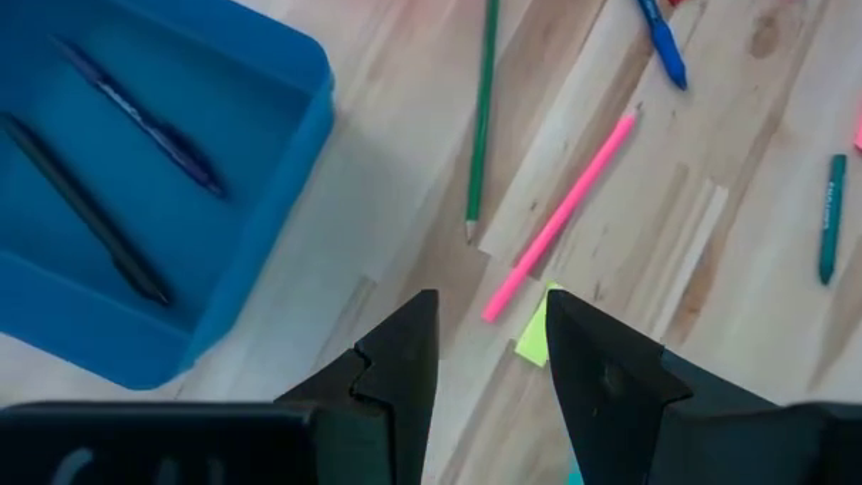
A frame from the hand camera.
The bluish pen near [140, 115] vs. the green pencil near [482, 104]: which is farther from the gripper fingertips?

bluish pen

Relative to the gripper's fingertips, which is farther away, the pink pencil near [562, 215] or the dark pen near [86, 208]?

dark pen

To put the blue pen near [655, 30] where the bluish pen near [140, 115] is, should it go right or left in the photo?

left

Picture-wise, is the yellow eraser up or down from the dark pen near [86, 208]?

down

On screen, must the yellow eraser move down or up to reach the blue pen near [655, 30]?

up

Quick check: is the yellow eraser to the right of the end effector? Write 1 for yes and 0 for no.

1

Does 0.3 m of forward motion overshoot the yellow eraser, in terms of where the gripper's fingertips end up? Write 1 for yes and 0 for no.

1

